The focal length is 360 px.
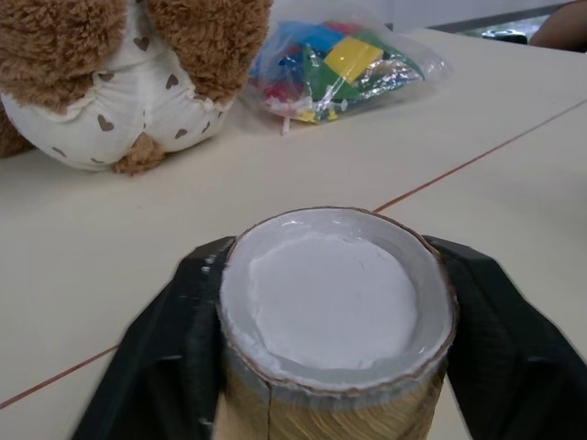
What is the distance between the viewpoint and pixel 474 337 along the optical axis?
2.57 inches

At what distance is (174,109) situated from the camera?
0.841ft

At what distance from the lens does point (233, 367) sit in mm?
64

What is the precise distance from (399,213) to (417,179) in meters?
0.045

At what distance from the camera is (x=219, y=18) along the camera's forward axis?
22.5cm

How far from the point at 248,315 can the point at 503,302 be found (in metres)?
0.046

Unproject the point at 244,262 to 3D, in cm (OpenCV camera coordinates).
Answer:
(-1.0, 0.9, 7.6)

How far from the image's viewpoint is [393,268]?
0.076m

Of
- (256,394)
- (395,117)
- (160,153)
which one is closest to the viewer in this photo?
(256,394)

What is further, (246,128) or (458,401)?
(246,128)

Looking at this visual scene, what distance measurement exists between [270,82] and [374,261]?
1.046ft

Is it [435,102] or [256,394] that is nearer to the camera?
[256,394]

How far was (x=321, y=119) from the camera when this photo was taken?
340 millimetres

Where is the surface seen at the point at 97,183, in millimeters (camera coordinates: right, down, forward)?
(-152, -28, 280)

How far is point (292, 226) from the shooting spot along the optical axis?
85 mm

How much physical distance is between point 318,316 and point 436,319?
0.84 inches

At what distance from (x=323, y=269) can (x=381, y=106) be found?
331 mm

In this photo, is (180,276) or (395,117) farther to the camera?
(395,117)

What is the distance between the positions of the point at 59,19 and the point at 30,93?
0.153 feet

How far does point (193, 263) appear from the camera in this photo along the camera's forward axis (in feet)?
0.260

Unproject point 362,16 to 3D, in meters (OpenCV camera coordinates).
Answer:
(0.082, -0.240, 0.425)

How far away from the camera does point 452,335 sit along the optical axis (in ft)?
0.208

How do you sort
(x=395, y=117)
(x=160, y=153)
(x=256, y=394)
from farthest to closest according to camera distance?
(x=395, y=117) → (x=160, y=153) → (x=256, y=394)
